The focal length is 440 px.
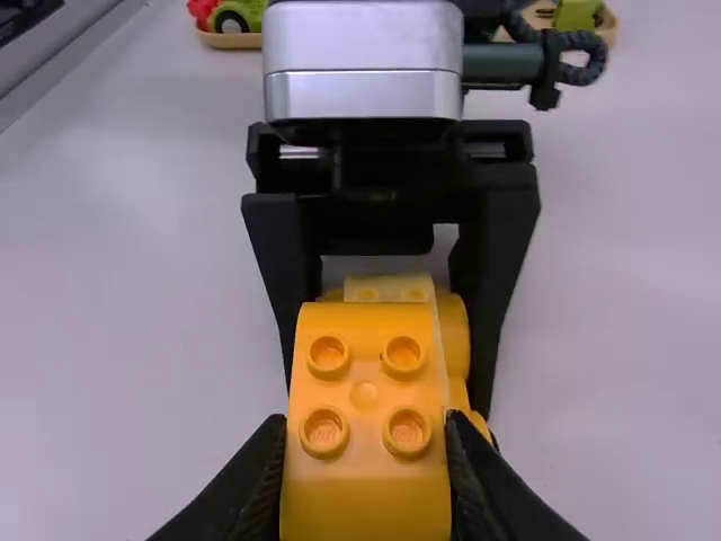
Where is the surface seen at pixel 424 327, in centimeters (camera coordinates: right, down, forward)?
(1.4, 1.2, 10.1)

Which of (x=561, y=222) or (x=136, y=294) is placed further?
(x=561, y=222)

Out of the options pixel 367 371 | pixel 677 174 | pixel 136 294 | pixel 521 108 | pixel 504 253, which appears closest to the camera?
pixel 367 371

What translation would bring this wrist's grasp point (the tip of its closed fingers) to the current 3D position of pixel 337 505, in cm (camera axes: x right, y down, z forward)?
(-0.5, 0.8, -1.4)

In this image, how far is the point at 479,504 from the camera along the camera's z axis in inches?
2.51

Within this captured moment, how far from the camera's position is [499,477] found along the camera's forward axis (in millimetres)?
65

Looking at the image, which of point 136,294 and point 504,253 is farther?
point 136,294

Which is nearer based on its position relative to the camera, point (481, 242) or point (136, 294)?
point (481, 242)

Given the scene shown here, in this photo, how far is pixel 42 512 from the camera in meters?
0.147

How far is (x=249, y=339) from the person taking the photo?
0.191 meters

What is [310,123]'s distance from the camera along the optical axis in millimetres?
95

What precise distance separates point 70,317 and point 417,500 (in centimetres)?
18.9

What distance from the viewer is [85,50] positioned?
39.7 cm

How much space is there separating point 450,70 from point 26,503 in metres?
0.188

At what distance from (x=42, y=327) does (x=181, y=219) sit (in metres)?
0.085

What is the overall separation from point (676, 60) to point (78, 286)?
462mm

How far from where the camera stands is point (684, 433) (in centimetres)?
15.8

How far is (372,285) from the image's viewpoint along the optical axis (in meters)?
0.151

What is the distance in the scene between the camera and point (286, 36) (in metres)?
0.088

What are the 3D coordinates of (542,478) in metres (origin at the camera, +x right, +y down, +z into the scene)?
(0.062, 0.069, 0.150)

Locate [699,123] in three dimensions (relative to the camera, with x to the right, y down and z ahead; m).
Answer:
(0.228, -0.103, 0.296)

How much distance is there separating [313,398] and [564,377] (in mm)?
124

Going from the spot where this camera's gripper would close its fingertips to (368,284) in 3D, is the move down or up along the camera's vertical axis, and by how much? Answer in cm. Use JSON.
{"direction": "up", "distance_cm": 3.2}

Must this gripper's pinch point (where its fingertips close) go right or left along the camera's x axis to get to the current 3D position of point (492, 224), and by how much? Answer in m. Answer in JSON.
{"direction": "right", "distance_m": 0.041}

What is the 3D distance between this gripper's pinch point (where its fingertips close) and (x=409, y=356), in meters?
0.020

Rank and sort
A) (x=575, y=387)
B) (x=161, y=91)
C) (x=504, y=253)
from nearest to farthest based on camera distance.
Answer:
(x=504, y=253)
(x=575, y=387)
(x=161, y=91)

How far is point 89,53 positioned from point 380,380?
0.459 metres
